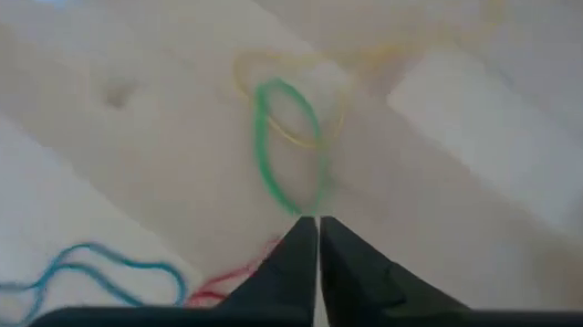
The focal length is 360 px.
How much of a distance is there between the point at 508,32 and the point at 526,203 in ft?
0.287

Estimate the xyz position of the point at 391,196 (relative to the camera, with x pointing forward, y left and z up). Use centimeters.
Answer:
(19.4, -5.3, -1.8)

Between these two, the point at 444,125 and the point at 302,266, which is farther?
the point at 444,125

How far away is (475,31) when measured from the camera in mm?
180

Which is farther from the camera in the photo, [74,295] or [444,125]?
[74,295]

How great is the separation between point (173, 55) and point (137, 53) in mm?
20

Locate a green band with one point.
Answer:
[282, 148]

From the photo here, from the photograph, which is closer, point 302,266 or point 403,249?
point 302,266

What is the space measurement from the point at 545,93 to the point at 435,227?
8.6 centimetres

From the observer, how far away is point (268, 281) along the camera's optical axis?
0.063 meters

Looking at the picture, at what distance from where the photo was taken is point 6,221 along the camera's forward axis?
216 millimetres

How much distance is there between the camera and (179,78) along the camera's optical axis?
0.640 feet

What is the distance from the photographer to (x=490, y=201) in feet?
0.625

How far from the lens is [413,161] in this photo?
191 mm

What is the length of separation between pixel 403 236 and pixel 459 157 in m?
0.051

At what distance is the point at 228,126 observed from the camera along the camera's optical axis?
7.73 inches

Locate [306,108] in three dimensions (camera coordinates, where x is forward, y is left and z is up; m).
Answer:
(0.192, -0.008, 0.029)

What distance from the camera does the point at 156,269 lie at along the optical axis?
0.212 meters
